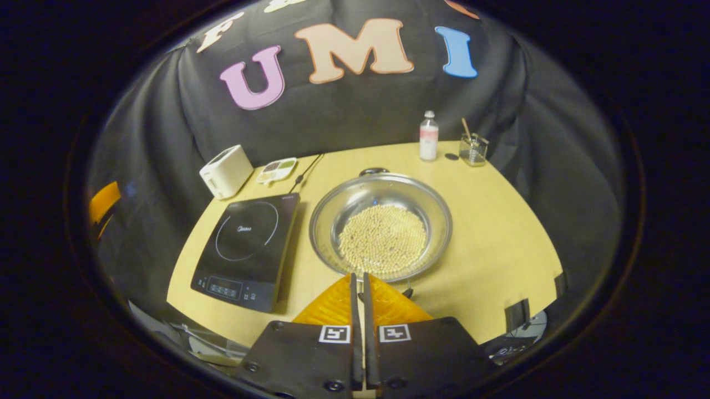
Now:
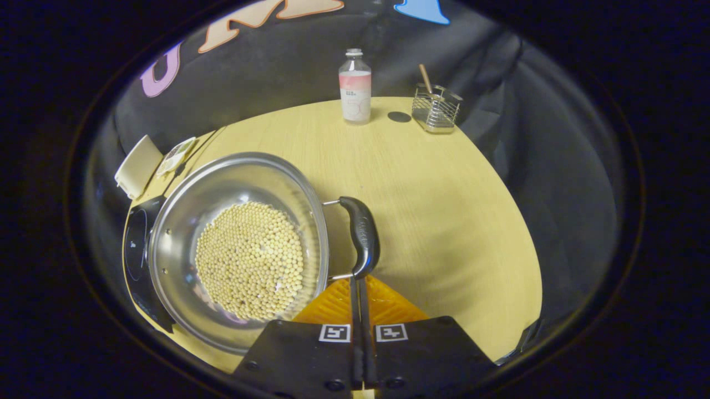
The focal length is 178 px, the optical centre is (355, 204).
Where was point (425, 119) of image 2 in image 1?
[468, 157]
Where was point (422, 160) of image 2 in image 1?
[470, 181]
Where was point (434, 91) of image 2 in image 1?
[471, 137]
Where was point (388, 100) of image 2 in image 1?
[444, 144]
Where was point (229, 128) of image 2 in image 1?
[331, 156]
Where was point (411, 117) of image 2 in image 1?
[459, 157]
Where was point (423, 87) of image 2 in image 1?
[465, 136]
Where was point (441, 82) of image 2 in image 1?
[475, 128]
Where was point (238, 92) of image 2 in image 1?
[340, 129]
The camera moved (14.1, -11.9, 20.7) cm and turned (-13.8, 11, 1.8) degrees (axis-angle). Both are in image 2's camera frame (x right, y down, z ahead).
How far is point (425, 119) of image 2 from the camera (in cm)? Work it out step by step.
Same point in image 1: (468, 157)
Lens distortion: too large to triangulate
Depth by eye ≈ 30.9 cm
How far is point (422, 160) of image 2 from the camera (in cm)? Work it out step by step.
Same point in image 1: (470, 181)
Lens distortion: too large to triangulate
Depth by eye ≈ 28.3 cm
